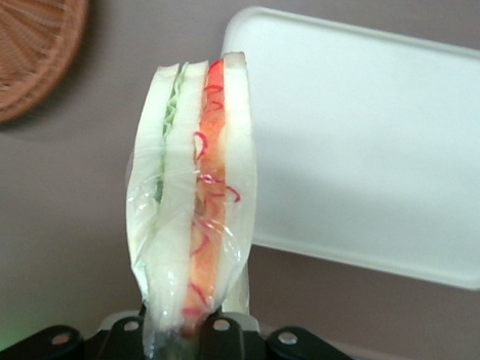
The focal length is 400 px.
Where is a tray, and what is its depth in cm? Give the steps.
Position in the image: (401, 143)
Edges: (352, 263), (398, 35)
Span in the image = sqrt((398 - 352)^2 + (263 - 35)^2) = 233 px
True span ≈ 27.1 cm
Depth = focal length * true span / span in the image = 400 * 27.1 / 233 = 46.5 cm
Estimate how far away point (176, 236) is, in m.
0.127
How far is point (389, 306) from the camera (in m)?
0.504
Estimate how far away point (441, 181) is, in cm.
45.9
